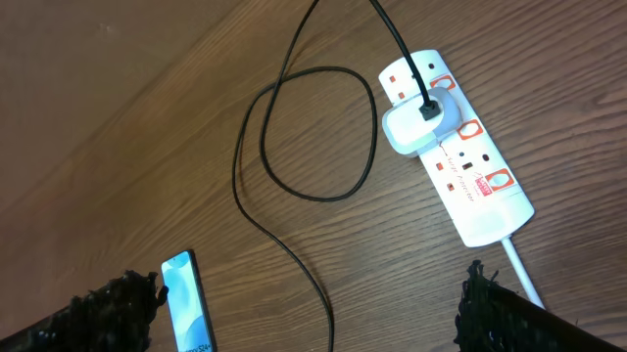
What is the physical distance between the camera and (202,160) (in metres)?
0.511

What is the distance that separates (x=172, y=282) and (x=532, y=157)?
50.9 cm

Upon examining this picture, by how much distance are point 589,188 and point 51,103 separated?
79.5cm

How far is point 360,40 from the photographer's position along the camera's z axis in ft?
1.300

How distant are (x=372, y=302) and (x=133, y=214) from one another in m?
0.465

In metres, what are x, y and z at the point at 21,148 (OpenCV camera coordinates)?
(-0.611, -0.055, 0.665)

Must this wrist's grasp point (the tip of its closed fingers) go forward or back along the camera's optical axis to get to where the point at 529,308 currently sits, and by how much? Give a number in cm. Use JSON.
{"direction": "back", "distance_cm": 2.4}

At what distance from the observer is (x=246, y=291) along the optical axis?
43.9cm

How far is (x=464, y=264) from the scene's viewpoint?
312 millimetres

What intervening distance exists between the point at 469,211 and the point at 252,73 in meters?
0.353

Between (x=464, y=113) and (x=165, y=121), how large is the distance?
1.605ft

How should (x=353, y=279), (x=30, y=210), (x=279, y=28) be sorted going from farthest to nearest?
(x=30, y=210)
(x=279, y=28)
(x=353, y=279)

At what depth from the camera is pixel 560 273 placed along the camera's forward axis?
0.274m

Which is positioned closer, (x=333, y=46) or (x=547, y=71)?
(x=547, y=71)

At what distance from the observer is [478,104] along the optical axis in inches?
12.66

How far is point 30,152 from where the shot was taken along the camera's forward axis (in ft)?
2.252

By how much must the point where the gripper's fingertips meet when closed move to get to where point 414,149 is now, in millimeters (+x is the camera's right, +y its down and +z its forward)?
(98, -58, 202)

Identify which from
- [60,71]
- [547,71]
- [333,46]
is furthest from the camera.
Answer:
[60,71]

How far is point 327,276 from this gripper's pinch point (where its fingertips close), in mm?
302

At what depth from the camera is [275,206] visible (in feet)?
1.413

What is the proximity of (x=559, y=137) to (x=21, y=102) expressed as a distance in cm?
79.4

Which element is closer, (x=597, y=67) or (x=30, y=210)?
(x=597, y=67)

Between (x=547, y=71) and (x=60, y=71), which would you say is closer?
(x=547, y=71)

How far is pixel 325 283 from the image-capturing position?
383 mm

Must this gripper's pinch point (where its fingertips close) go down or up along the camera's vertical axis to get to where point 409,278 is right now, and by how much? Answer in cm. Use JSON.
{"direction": "down", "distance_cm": 7.5}

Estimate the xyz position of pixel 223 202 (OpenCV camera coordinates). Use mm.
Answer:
(-130, 43, 478)

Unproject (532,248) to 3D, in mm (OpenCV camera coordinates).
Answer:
(201, 68, 286)
